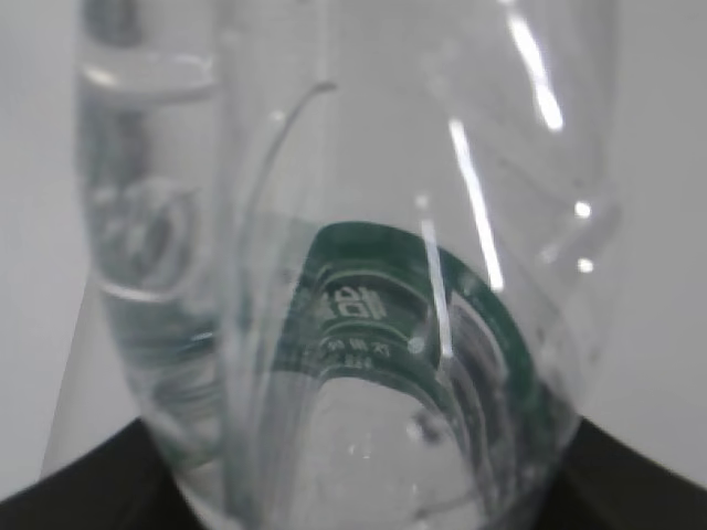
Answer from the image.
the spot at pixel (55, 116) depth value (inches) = 15
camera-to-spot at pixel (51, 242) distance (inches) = 15
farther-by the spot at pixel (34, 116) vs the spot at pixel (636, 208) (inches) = 2
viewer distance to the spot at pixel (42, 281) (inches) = 15
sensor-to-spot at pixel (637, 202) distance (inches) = 13
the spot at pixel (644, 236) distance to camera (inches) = 13
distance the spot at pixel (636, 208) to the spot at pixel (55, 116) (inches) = 15
